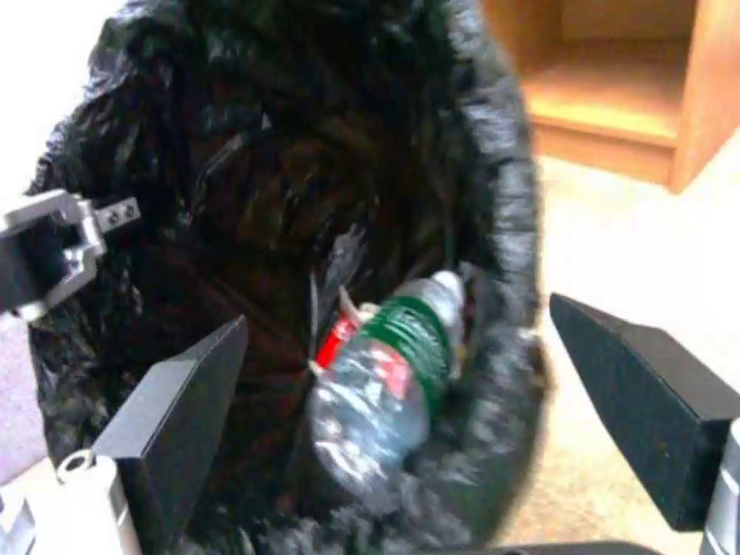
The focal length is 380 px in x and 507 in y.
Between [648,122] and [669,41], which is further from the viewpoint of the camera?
[669,41]

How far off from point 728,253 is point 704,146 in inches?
6.20

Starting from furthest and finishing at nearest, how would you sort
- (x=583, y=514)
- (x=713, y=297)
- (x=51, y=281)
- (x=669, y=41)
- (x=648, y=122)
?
1. (x=669, y=41)
2. (x=648, y=122)
3. (x=713, y=297)
4. (x=583, y=514)
5. (x=51, y=281)

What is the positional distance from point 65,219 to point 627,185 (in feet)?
2.281

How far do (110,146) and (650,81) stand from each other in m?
0.770

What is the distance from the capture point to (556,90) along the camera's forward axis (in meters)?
0.723

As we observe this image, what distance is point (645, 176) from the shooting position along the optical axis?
58.5cm

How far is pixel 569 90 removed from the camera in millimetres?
707

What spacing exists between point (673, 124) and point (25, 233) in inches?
28.28

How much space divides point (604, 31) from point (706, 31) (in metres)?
0.388

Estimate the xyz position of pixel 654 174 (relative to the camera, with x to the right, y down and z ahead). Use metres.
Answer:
(0.433, -0.112, 0.574)

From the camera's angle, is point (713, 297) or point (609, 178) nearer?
point (713, 297)

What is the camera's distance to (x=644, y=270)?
482mm

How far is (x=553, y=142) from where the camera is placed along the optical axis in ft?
2.275

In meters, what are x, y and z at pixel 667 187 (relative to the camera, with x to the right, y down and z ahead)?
(0.445, -0.095, 0.563)

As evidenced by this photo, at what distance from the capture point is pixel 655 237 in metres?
0.509

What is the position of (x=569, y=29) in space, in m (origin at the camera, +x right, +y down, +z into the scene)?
(0.456, -0.416, 0.861)

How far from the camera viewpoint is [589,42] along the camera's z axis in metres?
0.821

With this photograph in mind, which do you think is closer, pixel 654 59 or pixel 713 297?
pixel 713 297

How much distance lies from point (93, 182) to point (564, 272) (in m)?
0.525

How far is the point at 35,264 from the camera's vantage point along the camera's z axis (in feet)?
0.602

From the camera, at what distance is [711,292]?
0.433 metres

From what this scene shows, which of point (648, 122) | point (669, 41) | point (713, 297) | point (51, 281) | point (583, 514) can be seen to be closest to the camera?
point (51, 281)
